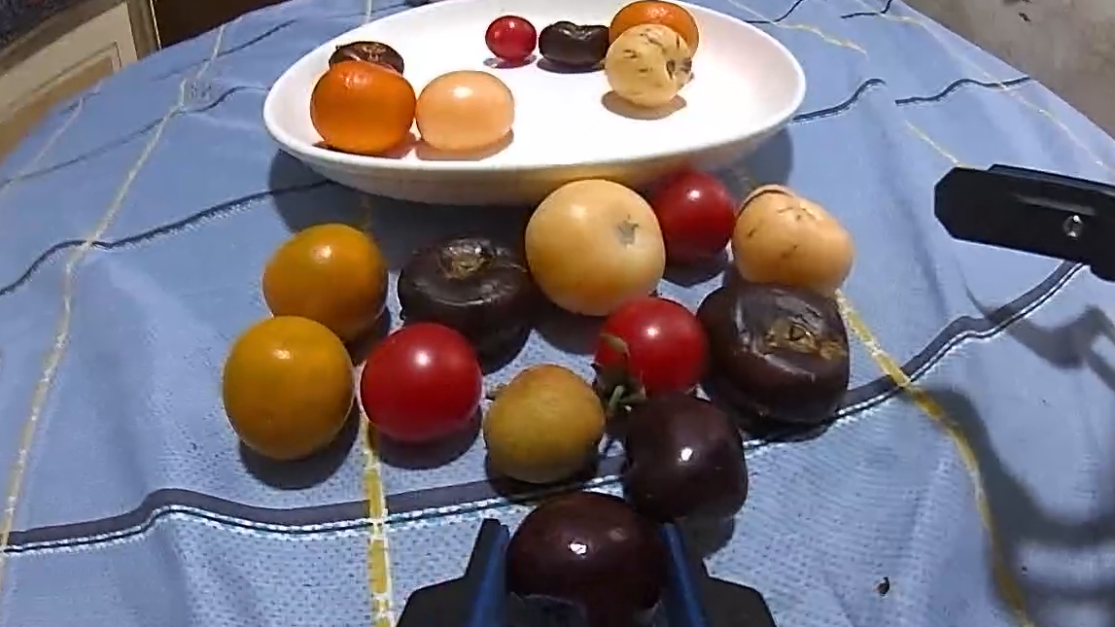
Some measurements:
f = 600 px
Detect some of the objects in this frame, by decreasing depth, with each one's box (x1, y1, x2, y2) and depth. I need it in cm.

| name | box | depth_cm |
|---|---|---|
| red cherry tomato | [485, 16, 538, 63] | 28.5 |
| yellow-brown round fruit | [605, 23, 692, 108] | 23.7 |
| pale orange round fruit | [310, 60, 416, 156] | 20.8 |
| red cherry tomato | [650, 169, 738, 264] | 18.3 |
| yellow-brown round fruit | [732, 186, 854, 296] | 16.6 |
| yellow-brown round fruit | [524, 179, 666, 317] | 16.2 |
| pale orange round fruit | [261, 224, 388, 342] | 15.8 |
| red cherry tomato | [594, 296, 708, 396] | 14.7 |
| red cherry tomato | [359, 323, 482, 443] | 14.2 |
| yellow-brown round fruit | [482, 365, 605, 484] | 13.7 |
| pale orange round fruit | [222, 317, 354, 460] | 13.4 |

